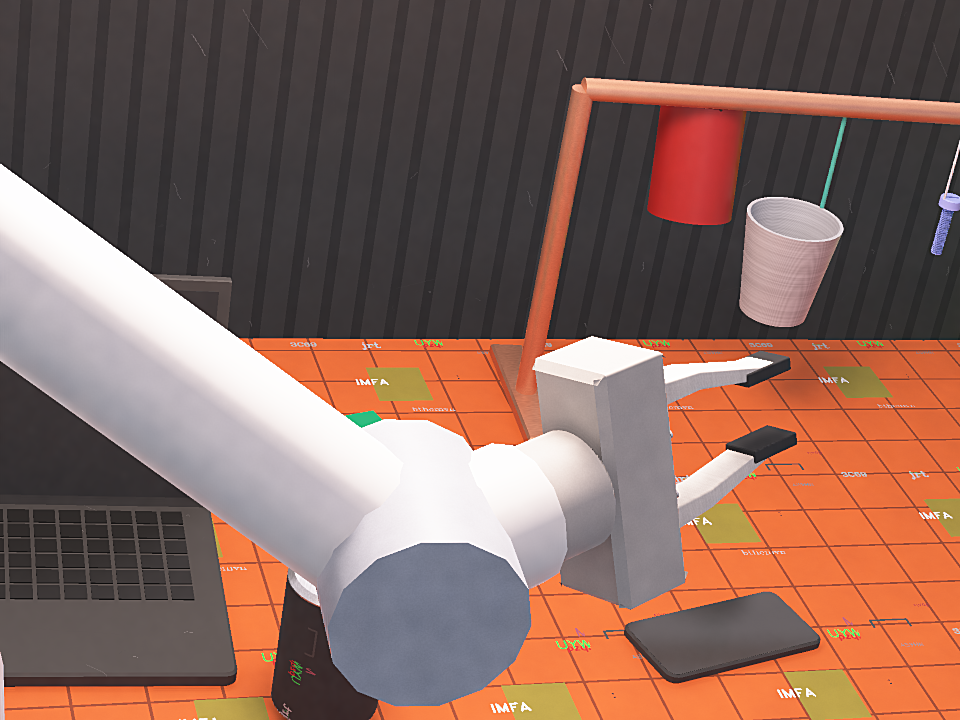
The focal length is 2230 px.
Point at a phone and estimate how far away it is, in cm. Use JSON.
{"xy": [721, 636], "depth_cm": 167.0}
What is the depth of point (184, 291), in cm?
162.7
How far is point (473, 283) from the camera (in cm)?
237.2
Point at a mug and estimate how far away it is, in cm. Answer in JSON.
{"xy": [696, 164], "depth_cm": 184.7}
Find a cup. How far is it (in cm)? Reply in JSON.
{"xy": [785, 258], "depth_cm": 185.0}
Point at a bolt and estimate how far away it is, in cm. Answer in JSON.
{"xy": [945, 220], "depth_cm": 193.3}
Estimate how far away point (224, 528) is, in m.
1.706
